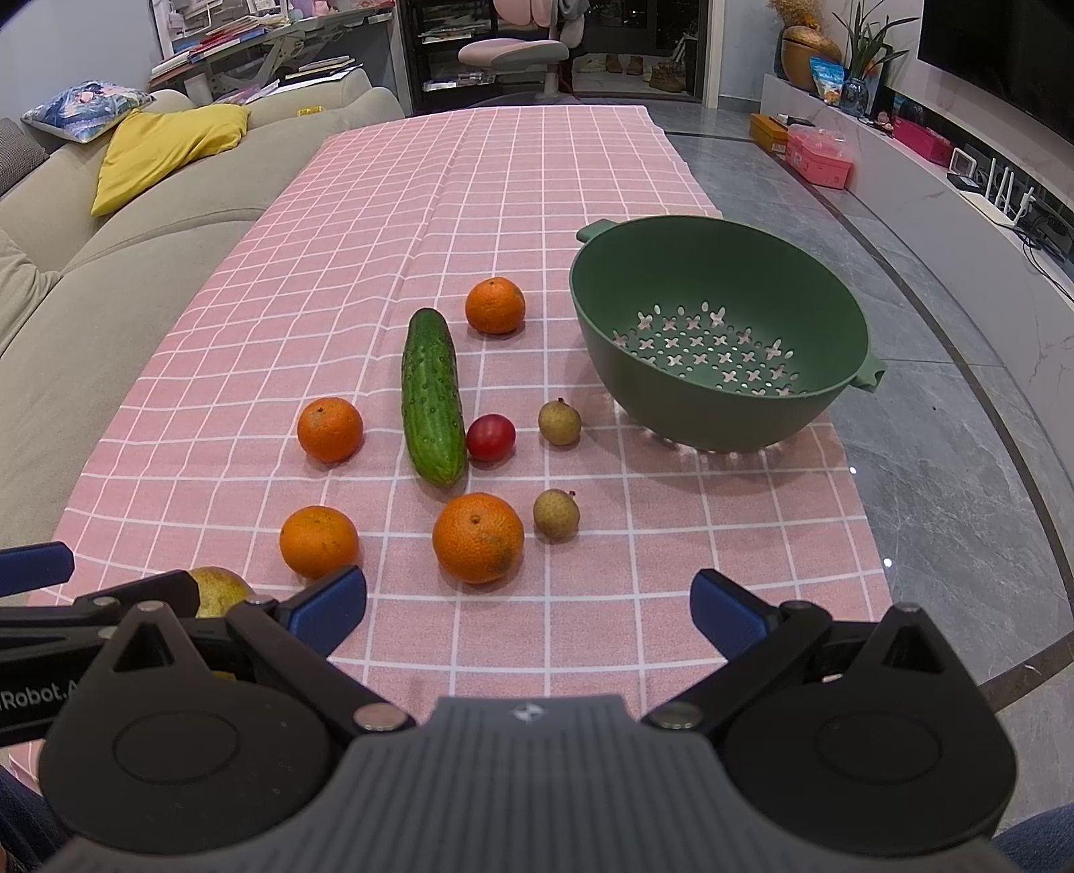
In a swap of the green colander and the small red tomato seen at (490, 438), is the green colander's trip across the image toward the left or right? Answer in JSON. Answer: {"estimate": "left"}
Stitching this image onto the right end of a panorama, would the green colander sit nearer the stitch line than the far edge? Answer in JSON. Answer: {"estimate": "no"}
